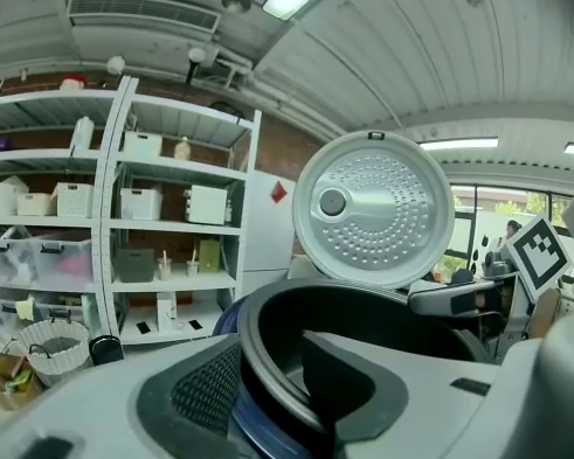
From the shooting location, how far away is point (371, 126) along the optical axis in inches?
99.30

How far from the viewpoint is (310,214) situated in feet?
1.018

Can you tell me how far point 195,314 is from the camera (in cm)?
134.4

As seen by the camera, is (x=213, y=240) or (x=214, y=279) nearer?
(x=214, y=279)

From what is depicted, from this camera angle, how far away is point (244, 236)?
1.298 meters

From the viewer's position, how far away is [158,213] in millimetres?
1184

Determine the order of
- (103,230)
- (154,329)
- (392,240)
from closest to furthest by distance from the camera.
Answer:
(392,240)
(103,230)
(154,329)

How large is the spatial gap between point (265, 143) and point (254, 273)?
156.1 centimetres

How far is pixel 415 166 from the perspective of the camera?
26.1cm

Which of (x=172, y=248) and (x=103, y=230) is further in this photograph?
(x=172, y=248)

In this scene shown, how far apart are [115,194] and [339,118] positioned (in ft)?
9.879

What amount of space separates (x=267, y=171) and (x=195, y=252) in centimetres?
131.1

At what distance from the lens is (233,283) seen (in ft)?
4.260

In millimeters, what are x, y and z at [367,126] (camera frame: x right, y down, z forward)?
(1303, -1651, 2566)

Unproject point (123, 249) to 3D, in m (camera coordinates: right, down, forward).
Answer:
(-1.011, 0.104, 0.828)

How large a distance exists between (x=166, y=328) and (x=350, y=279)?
4.585 feet

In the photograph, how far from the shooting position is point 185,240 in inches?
61.26

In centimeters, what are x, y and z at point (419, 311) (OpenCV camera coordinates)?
(15.6, 9.1, 17.0)

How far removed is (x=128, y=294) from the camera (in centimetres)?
116.5

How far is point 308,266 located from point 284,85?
7.278 ft

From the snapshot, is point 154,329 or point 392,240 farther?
point 154,329

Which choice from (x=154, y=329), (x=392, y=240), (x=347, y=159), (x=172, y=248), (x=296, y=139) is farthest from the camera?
(x=296, y=139)

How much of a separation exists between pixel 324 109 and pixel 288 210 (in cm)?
184.1
